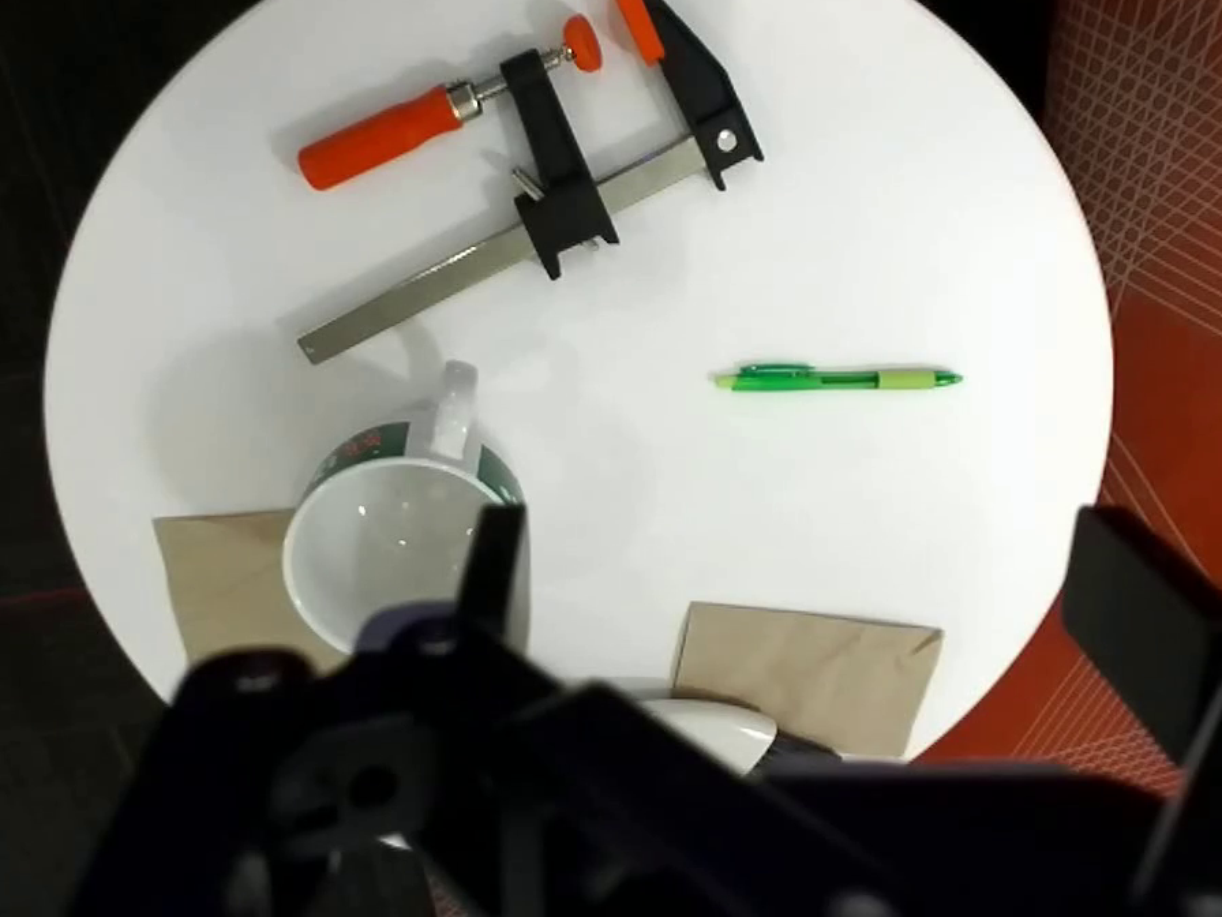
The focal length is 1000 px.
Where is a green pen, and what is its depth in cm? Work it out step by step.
Position in the image: (838, 381)
Edge pixels: (715, 377), (962, 377)
Apparent span = 962 - 715 = 247 px
True span ≈ 13.8 cm
Depth = focal length * true span / apparent span = 1000 * 13.8 / 247 = 55.9 cm
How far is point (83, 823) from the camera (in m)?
1.753
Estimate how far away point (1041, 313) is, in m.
0.553
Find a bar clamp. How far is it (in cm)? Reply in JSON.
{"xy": [565, 213], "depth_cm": 49.3}
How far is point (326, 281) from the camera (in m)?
0.518
